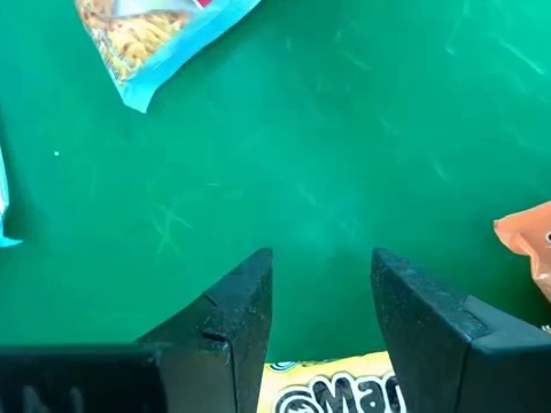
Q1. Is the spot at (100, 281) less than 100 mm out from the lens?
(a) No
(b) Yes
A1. (a) No

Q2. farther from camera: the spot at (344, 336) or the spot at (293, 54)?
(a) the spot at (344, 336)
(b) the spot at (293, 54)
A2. (b) the spot at (293, 54)

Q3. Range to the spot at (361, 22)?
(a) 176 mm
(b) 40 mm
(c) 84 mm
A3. (a) 176 mm

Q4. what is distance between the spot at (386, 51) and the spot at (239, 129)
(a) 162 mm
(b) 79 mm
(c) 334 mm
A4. (b) 79 mm

